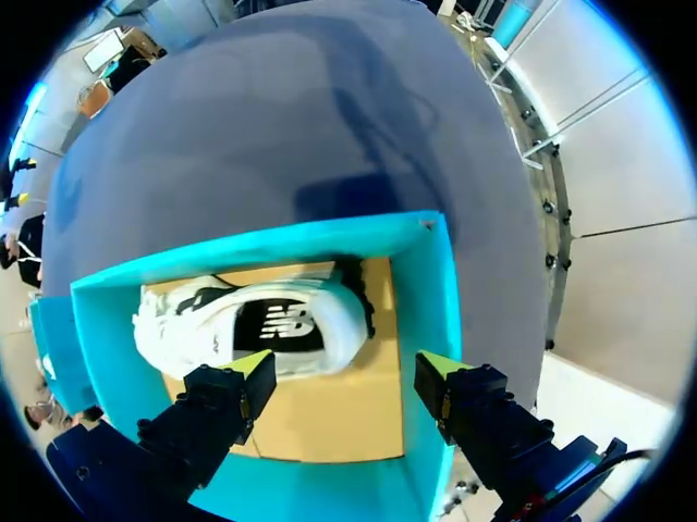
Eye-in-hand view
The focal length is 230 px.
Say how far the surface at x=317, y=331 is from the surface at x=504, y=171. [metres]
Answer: 0.316 m
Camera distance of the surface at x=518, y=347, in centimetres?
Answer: 24.1 cm
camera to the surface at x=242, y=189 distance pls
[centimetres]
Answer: 25.1 cm
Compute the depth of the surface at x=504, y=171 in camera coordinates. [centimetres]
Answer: 24.7 cm
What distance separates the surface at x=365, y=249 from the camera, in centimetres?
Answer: 17.0 cm
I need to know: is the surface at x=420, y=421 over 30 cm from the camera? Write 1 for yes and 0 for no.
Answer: 0
